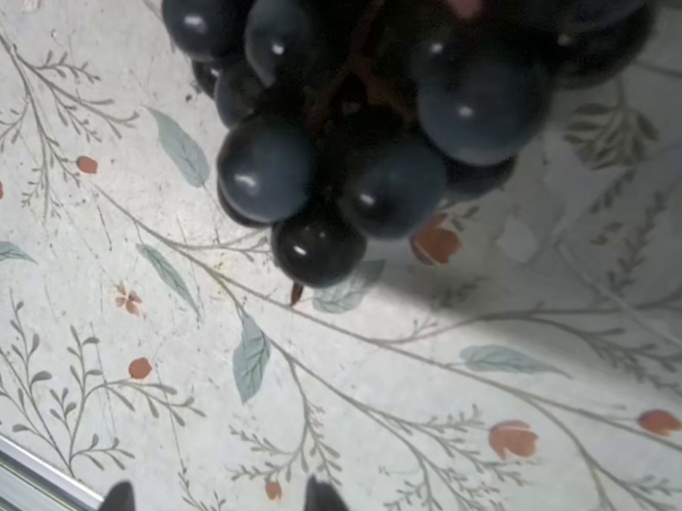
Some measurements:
### is the surface at x=384, y=472 closer than 12 in to the camera
Yes or no?
Yes.

### What's the camera's distance to the surface at x=504, y=252?
5.2 in.

### From this vantage point, how far off is the surface at x=373, y=388?
6.0 in.

### Estimate the camera's range to the surface at x=119, y=47.
5.1 in.

### Work out how far the surface at x=553, y=180 is from the camera's viewpoint.
4.9 in.

### Estimate the distance that separates the surface at x=230, y=405 and the surface at x=384, y=472.
2.0 in.

### Along the viewing direction, how far away is the surface at x=342, y=324?
5.8 in.

